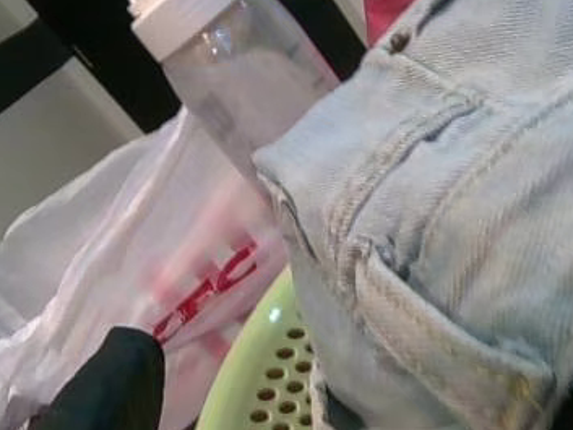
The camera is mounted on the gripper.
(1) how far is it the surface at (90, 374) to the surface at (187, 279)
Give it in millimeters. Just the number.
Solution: 331
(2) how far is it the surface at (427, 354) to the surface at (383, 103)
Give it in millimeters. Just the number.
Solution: 62
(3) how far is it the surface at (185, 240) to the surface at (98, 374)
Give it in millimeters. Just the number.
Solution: 328
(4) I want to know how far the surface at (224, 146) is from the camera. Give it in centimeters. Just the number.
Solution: 34.9
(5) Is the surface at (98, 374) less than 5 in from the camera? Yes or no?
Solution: Yes.
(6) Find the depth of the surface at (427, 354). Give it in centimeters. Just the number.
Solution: 7.9
